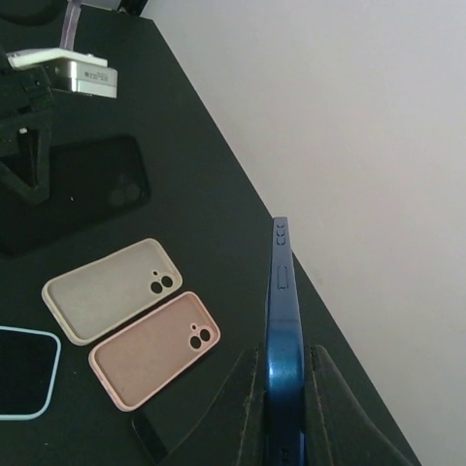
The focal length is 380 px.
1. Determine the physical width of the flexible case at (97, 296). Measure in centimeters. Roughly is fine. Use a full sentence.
The true width of the flexible case at (97, 296) is 7 centimeters.
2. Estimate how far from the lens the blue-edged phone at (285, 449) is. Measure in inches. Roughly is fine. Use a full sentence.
The camera is separated from the blue-edged phone at (285, 449) by 3 inches.
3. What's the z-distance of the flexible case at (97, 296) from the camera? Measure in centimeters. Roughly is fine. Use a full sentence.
The estimated depth of the flexible case at (97, 296) from the camera is 41 centimeters.
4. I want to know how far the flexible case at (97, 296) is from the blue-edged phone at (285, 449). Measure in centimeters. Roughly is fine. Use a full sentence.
The direct distance between the flexible case at (97, 296) and the blue-edged phone at (285, 449) works out to 38 centimeters.
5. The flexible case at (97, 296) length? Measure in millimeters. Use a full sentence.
The span of the flexible case at (97, 296) along its longest direction is 151 millimeters.
